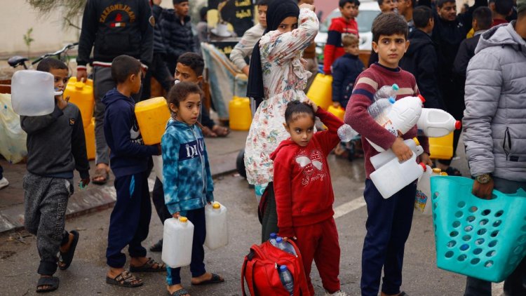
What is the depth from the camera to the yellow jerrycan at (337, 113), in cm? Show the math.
Edges: (329, 106), (344, 116)
True span parallel to the image plane ≈ 22.9 cm
Span in pixels = sqrt((344 - 329)^2 + (116 - 106)^2) = 18 px
Focal length ≈ 660 px
Depth = focal length * true span / span in pixels = 660 * 22.9 / 18 = 839.7 cm
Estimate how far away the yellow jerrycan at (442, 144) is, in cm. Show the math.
Edges: (450, 132), (450, 159)
True span parallel to the image plane ≈ 28.2 cm
Span in pixels = 159 - 132 = 27 px
Depth = focal length * true span / span in pixels = 660 * 28.2 / 27 = 689.3 cm
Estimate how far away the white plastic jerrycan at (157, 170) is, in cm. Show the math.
Edges: (159, 155), (161, 182)
True span parallel to the image plane ≈ 19.6 cm
Span in pixels = sqrt((161 - 159)^2 + (182 - 155)^2) = 27 px
Depth = focal length * true span / span in pixels = 660 * 19.6 / 27 = 479.1 cm
